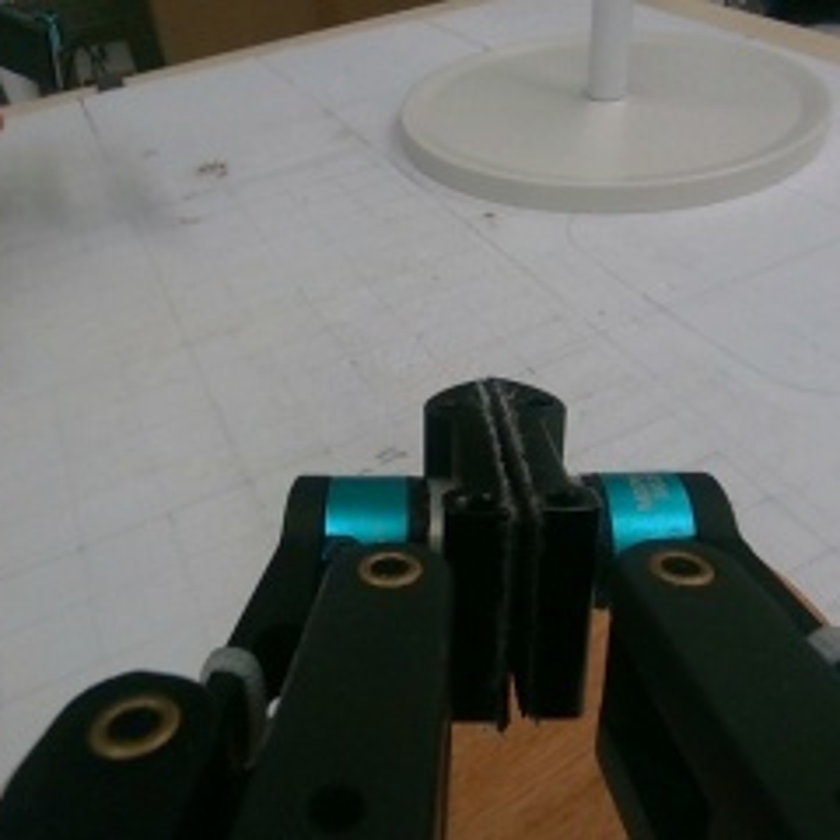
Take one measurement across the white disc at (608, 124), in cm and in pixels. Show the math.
True size: about 19.3 cm
Opposite edges: (404, 124), (827, 124)
Apparent size = 827 - 404 = 423 px
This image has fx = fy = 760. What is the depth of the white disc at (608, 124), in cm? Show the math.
Depth = focal length * true size / apparent size = 760 * 19.3 / 423 = 34.7 cm
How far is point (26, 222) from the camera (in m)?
0.368
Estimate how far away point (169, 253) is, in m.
0.328
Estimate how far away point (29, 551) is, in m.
0.207
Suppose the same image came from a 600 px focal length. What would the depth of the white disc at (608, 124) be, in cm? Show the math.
Depth = focal length * true size / apparent size = 600 * 19.3 / 423 = 27.4 cm
